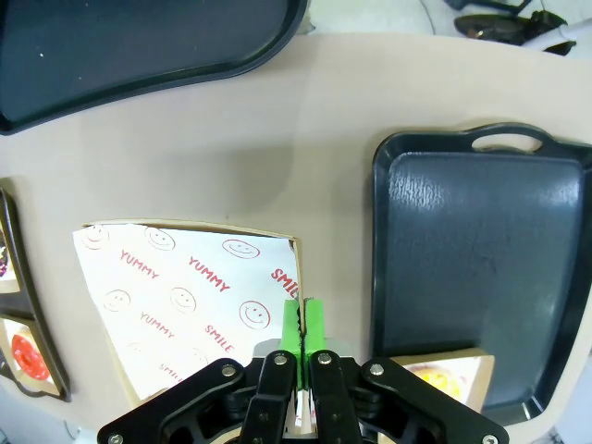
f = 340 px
Depth to the spot at pixel 478,99, please. 28.2 cm
Depth to the spot at pixel 27,318, please. 41.3 cm
Depth to the spot at pixel 130,154, please. 33.0 cm
Depth to the spot at pixel 73,38, please. 29.2 cm
Depth to the spot at pixel 129,107, please. 31.6 cm
Depth to the spot at pixel 522,300, please. 33.1 cm
Need depth of the spot at pixel 342,280 from the camera. 34.7 cm
If you measured straight from the spot at pixel 27,318 to the spot at pixel 129,107 with a ruler, what would you get? 40.1 cm
